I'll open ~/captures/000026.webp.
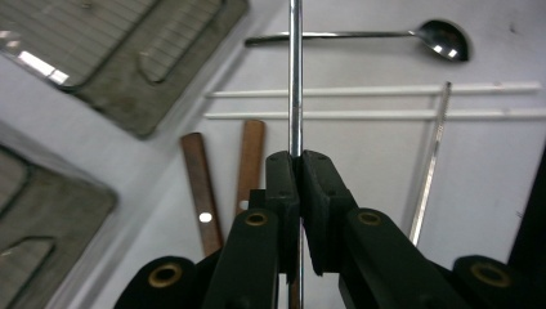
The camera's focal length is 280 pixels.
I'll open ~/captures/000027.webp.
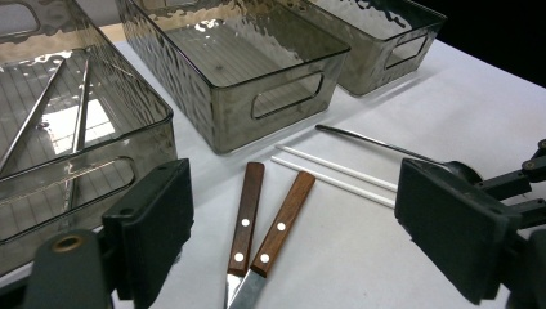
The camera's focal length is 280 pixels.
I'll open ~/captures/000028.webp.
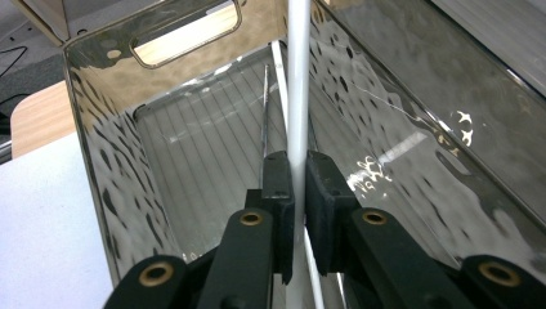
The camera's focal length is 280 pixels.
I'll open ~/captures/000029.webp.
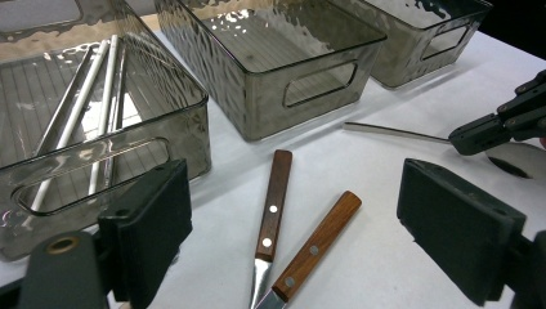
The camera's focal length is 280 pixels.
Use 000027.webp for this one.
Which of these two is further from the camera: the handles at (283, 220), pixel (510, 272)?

handles at (283, 220)

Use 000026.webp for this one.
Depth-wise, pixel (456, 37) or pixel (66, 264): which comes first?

pixel (66, 264)

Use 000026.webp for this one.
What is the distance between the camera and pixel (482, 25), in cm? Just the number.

22.5

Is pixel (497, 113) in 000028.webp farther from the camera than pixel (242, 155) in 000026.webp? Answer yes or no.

No

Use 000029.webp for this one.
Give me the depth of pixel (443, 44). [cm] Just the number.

33.7

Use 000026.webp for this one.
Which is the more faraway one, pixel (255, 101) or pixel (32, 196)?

pixel (255, 101)

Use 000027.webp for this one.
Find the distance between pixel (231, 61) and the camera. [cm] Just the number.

37.1

